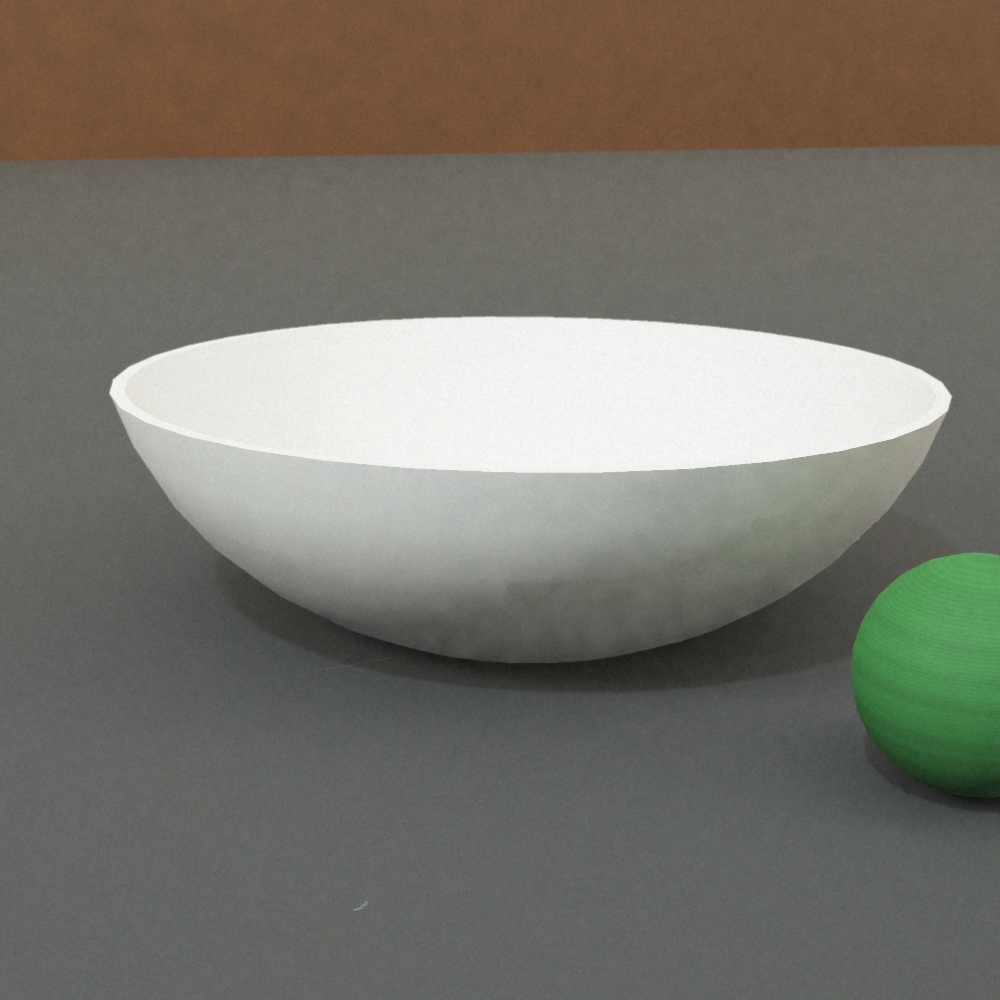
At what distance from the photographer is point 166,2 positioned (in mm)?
2693

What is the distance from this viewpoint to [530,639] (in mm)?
289

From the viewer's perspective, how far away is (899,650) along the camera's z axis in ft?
0.801

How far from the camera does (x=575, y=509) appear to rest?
0.257 metres

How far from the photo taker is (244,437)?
379mm

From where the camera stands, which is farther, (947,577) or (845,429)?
(845,429)

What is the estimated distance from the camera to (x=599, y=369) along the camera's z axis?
1.387 feet

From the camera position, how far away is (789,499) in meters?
0.270

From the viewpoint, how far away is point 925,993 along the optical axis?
0.657 ft

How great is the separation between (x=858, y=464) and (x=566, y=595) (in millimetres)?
59

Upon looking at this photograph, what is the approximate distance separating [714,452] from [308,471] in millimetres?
163

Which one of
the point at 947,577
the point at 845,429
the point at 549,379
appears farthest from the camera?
the point at 549,379

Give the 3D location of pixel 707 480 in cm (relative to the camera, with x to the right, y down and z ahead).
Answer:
(3.6, -0.3, 25.9)

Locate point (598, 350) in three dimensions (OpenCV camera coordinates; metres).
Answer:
(0.028, -0.042, 0.424)

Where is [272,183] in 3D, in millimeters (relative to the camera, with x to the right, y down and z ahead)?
(-302, -421, 2007)

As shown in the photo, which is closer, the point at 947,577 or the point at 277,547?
the point at 947,577

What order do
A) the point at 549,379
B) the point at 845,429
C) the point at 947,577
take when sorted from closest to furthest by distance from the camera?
1. the point at 947,577
2. the point at 845,429
3. the point at 549,379

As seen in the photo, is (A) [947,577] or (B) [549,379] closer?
(A) [947,577]

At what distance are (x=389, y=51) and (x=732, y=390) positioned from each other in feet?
8.852

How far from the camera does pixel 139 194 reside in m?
1.768

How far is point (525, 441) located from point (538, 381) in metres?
0.019

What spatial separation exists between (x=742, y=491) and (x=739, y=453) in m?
0.133

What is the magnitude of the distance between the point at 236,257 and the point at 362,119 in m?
1.943
